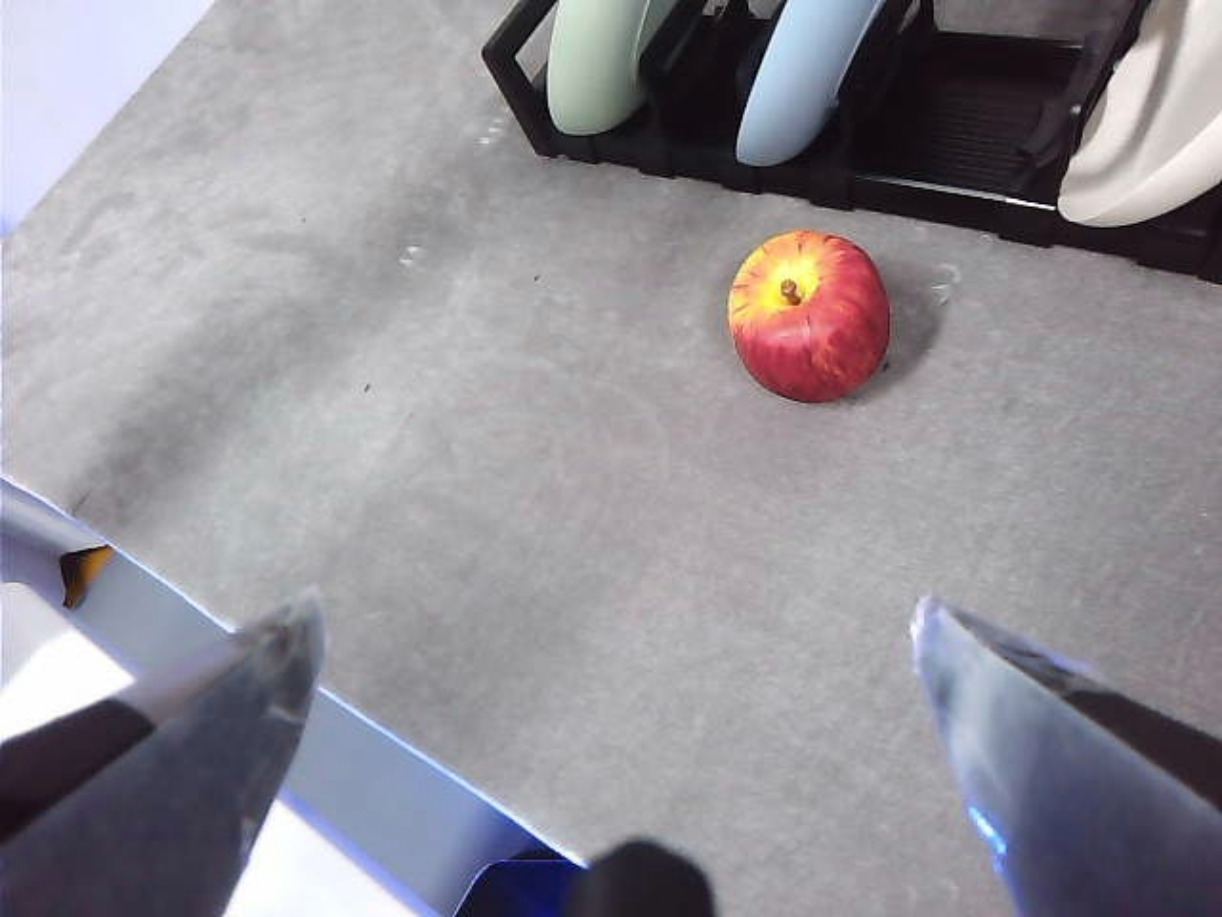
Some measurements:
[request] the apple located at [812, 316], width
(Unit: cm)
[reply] 7.0 centimetres
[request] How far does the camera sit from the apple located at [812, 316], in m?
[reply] 0.357 metres
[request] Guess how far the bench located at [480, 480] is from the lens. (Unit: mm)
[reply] 455 millimetres
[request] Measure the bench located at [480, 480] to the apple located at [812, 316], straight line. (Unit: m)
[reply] 0.196 metres
